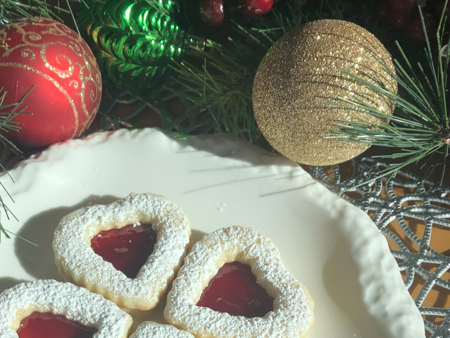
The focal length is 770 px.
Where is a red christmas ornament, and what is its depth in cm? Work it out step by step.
Location: (44, 78)
Endpoints: (1, 30), (83, 130)
Span in pixels = sqrt((83 - 1)**2 + (130 - 30)**2) = 129 px
Physical span ~ 6.1 cm
Distance from the camera = focal length * physical span / span in pixels = 770 * 6.1 / 129 = 36.4 cm
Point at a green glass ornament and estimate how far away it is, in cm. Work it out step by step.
Location: (134, 35)
Endpoints: (80, 6), (178, 58)
Span in pixels = sqrt((178 - 80)**2 + (58 - 6)**2) = 111 px
Physical span ~ 5.6 cm
Distance from the camera = focal length * physical span / span in pixels = 770 * 5.6 / 111 = 38.8 cm
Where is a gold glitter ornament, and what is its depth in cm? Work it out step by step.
Location: (317, 88)
Endpoints: (276, 148), (365, 29)
Span in pixels = sqrt((365 - 276)**2 + (148 - 29)**2) = 149 px
Physical span ~ 6.3 cm
Distance from the camera = focal length * physical span / span in pixels = 770 * 6.3 / 149 = 32.6 cm
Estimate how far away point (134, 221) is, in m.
0.371
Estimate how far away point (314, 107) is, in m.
0.329
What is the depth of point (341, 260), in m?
0.367
